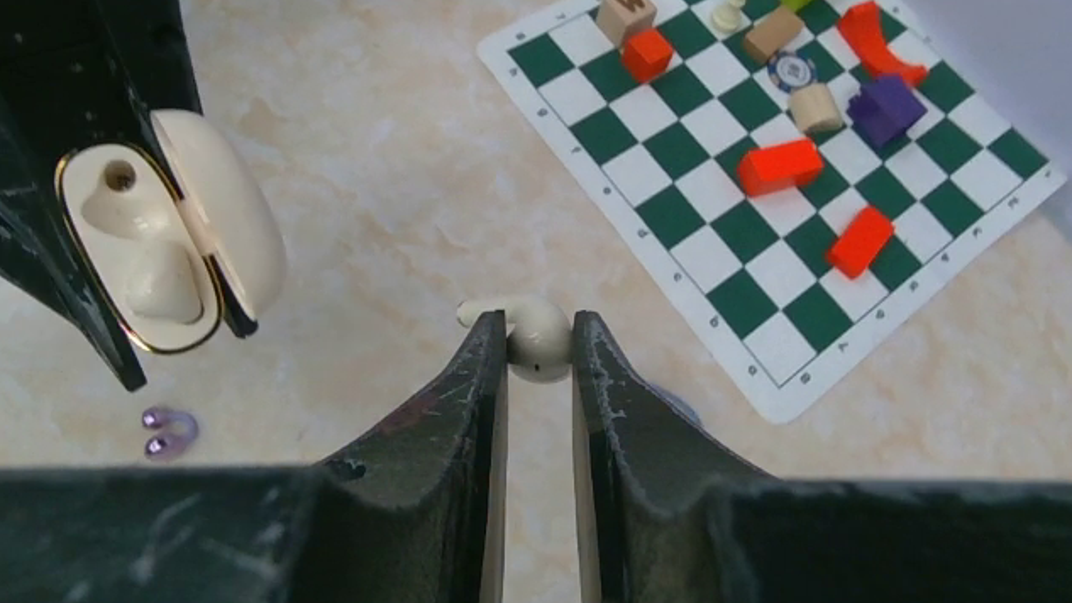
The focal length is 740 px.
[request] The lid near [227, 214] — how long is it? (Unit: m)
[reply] 0.050 m
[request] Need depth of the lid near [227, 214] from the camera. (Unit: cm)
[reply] 16.7 cm
